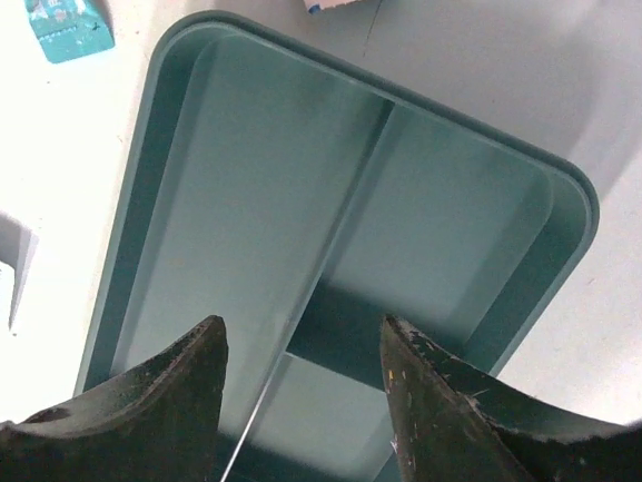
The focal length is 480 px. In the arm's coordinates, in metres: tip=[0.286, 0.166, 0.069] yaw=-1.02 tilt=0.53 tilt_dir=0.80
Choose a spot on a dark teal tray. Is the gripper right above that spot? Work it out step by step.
Dark teal tray: pixel (328, 206)
Where the gripper would land: (321, 262)
Gap right in the picture ≈ 0.003 m
Gap up in the picture ≈ 0.024 m
Picture right, in the arm's axes = (cos(yaw), sin(yaw)) = (cos(-1.02), sin(-1.02)) = (0.523, -0.852)
Picture up, in the arm's axes = (-sin(yaw), cos(yaw)) = (0.852, 0.523)
Move = gap right × picture right + gap up × picture up = 0.003 × (0.523, -0.852) + 0.024 × (0.852, 0.523) = (0.022, 0.010) m
Goal = tip + move = (0.286, 0.166) + (0.022, 0.010) = (0.308, 0.176) m
Length of the move = √(0.022² + 0.010²) = 0.024 m
Lined up (within 0.02 m)? 0.024 ≥ 0.02, so no
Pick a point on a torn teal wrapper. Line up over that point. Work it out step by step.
Torn teal wrapper: pixel (69, 25)
Where the gripper would land: (321, 262)
Gap right in the picture ≈ -0.091 m
Gap up in the picture ≈ 0.090 m
Picture right, in the arm's axes = (cos(yaw), sin(yaw)) = (cos(-1.02), sin(-1.02)) = (0.523, -0.852)
Picture up, in the arm's axes = (-sin(yaw), cos(yaw)) = (0.852, 0.523)
Move = gap right × picture right + gap up × picture up = -0.091 × (0.523, -0.852) + 0.090 × (0.852, 0.523) = (0.029, 0.125) m
Goal = tip + move = (0.286, 0.166) + (0.029, 0.125) = (0.315, 0.291) m
Length of the move = √(0.029² + 0.125²) = 0.128 m
Lined up before the move (within 0.02 m)? 0.128 ≥ 0.02, so no
